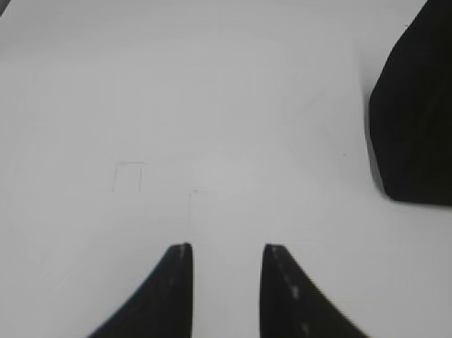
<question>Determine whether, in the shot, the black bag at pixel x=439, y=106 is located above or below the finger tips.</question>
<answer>In the shot, the black bag at pixel x=439, y=106 is above the finger tips.</answer>
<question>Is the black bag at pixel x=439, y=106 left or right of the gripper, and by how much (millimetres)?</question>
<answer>That's 163 mm right.</answer>
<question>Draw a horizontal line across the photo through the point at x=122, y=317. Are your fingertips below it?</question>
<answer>No.</answer>
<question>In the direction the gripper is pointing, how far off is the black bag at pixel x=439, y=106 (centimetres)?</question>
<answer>About 23.7 cm.</answer>
